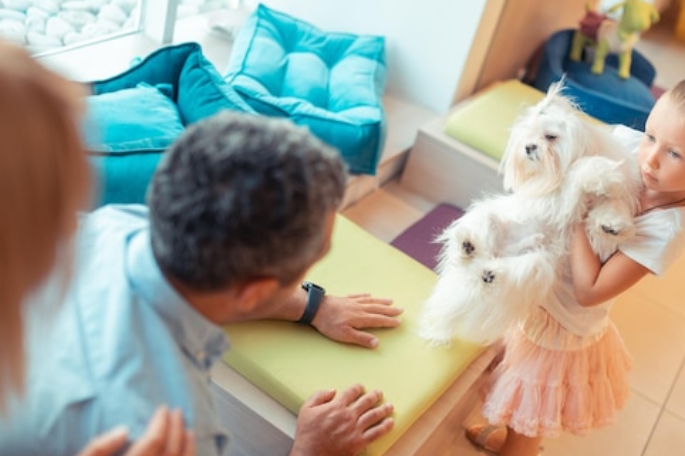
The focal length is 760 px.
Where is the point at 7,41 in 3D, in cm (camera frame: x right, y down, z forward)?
(-32, -18, 74)

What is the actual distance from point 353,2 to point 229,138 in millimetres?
2120

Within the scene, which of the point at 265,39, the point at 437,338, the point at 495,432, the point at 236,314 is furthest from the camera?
the point at 265,39

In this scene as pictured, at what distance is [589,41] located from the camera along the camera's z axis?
3258 millimetres

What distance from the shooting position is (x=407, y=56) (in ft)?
9.25

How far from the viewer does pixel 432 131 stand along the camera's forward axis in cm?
261

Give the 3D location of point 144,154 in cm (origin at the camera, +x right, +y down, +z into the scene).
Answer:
(-41, -15, 158)

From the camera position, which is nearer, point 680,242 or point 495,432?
point 680,242

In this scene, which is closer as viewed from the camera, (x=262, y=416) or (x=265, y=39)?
(x=262, y=416)

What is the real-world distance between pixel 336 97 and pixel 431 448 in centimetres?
118

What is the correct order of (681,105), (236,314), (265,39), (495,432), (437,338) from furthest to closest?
(265,39)
(495,432)
(437,338)
(681,105)
(236,314)

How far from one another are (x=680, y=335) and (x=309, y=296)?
169 centimetres

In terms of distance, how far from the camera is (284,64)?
246cm

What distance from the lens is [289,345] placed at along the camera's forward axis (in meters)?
1.53

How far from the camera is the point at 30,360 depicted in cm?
83

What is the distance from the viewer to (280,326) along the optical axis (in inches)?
62.1

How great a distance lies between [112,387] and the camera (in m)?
0.85

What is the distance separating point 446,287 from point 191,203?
0.87 m

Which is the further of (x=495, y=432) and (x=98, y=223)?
(x=495, y=432)

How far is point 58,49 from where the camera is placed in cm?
233

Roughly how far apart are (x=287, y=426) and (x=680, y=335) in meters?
1.78

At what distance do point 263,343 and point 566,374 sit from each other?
0.67 meters

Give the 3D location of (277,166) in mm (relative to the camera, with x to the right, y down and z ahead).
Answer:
(-71, -67, 831)
